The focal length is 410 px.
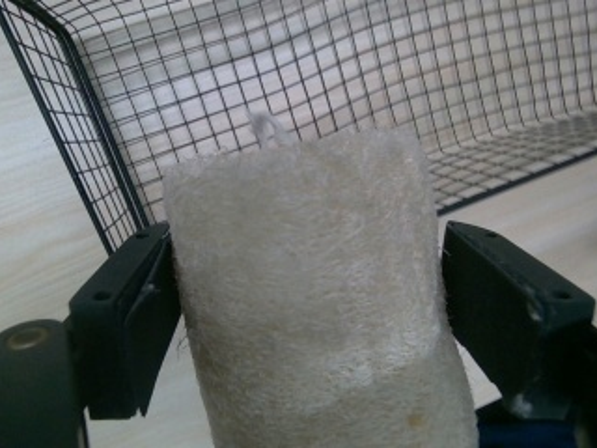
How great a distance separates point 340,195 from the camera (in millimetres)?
76

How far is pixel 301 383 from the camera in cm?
7.7

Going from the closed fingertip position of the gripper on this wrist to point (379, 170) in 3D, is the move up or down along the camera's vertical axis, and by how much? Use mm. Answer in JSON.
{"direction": "up", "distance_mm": 18}

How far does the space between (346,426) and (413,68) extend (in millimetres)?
248

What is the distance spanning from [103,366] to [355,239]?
0.049 m

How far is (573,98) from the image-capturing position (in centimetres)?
30.5

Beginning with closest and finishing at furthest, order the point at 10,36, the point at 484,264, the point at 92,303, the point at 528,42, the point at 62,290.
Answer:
the point at 92,303 < the point at 484,264 < the point at 10,36 < the point at 62,290 < the point at 528,42

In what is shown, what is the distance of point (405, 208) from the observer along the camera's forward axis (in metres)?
0.080

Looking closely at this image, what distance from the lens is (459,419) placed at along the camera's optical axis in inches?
3.33

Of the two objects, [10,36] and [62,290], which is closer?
[10,36]

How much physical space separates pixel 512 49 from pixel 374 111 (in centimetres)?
10.8

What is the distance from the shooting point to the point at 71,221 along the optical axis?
23.5 centimetres

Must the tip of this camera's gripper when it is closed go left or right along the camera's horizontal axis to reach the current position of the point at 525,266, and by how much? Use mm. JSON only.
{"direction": "right", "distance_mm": 41}

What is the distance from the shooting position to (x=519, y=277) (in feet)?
0.247

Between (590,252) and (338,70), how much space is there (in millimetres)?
254

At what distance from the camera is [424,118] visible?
279 mm

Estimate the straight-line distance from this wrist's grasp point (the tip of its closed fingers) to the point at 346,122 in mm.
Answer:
172

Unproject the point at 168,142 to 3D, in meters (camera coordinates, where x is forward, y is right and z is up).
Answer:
(0.240, -0.079, 0.049)

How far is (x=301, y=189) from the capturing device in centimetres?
7.5

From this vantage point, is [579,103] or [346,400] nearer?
[346,400]

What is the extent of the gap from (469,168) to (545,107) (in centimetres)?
8.3

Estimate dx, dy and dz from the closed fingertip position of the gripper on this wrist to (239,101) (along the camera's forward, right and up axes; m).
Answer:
(0.133, -0.039, 0.083)

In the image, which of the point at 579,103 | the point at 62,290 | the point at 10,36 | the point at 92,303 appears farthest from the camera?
the point at 579,103

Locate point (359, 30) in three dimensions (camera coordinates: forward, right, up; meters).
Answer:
(0.257, 0.038, 0.122)

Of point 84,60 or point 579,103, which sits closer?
point 84,60

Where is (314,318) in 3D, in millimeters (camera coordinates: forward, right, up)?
(77, 3, -18)

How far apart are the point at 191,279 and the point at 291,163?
0.103 feet
